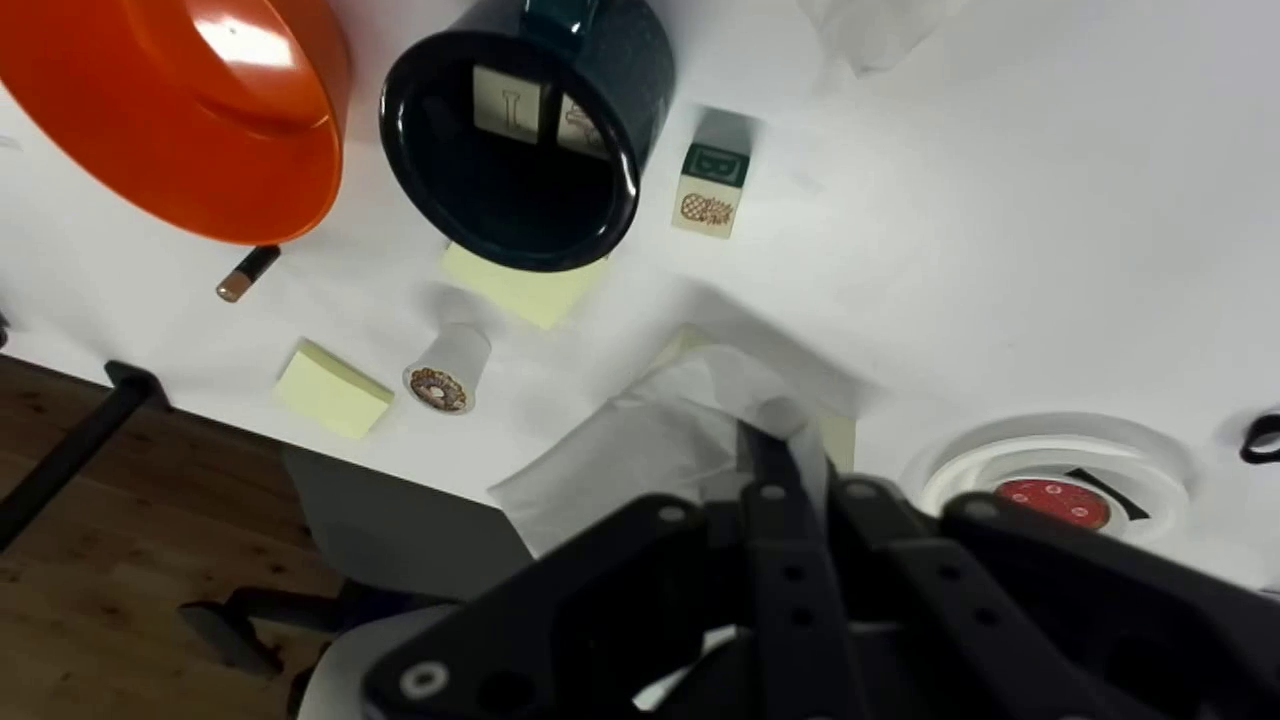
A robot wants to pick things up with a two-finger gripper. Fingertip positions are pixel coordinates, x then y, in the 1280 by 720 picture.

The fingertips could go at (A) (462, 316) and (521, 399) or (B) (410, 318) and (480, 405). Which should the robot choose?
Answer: B

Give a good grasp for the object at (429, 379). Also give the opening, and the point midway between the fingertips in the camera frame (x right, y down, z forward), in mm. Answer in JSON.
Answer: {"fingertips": [[395, 324], [503, 401]], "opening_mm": 89, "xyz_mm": [-130, 0, 496]}

